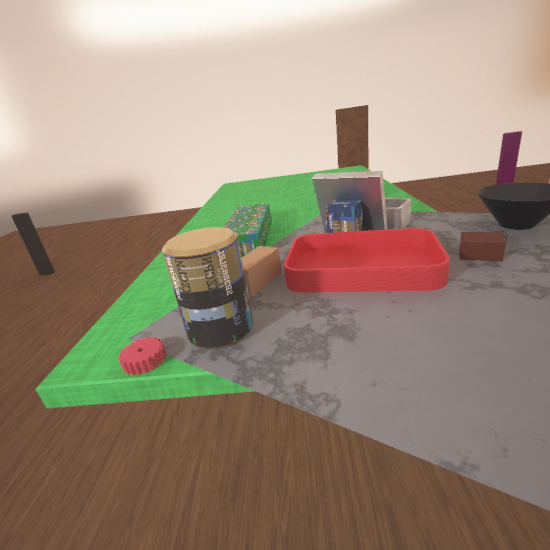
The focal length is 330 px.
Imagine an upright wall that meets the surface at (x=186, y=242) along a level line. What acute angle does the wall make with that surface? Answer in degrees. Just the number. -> 90
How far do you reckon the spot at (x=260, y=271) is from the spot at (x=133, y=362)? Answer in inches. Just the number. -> 7.6
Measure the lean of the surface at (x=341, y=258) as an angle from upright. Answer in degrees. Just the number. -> 90
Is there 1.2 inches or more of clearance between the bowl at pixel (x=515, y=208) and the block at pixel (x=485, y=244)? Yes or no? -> Yes.
